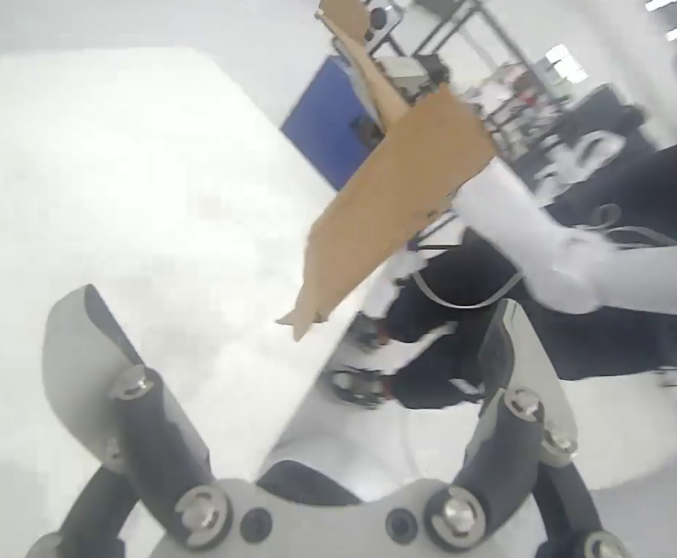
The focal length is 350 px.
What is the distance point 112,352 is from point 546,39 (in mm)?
7552

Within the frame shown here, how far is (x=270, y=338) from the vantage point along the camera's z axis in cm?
46.0

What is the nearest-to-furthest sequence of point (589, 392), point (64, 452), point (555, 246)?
1. point (64, 452)
2. point (555, 246)
3. point (589, 392)

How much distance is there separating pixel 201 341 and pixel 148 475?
1.177 ft

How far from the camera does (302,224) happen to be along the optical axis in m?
0.625

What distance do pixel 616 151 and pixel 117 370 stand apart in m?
3.546

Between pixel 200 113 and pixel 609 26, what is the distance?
7.269m

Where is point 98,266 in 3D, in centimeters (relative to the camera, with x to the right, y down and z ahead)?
(-26.3, -1.4, 36.5)

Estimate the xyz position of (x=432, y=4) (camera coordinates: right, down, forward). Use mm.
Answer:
(1670, -4858, 6003)

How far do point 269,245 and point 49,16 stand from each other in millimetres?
1759

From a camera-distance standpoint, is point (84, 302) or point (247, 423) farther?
point (247, 423)

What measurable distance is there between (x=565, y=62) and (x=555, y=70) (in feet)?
0.598

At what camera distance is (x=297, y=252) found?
0.583 meters

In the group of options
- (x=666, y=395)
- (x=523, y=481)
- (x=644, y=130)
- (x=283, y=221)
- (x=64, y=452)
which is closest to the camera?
(x=523, y=481)

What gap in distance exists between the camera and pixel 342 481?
30.49 inches

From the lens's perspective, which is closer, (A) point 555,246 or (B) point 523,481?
(B) point 523,481

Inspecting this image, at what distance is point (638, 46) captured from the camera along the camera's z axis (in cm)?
494.5

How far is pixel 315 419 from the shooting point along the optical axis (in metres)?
1.244

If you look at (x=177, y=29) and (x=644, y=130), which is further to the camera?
(x=644, y=130)

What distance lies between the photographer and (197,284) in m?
0.432

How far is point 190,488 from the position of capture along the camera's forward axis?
0.063m

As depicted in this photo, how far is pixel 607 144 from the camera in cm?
261.9

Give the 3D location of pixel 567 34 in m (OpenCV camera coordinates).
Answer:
(3.691, -3.935, 5.367)
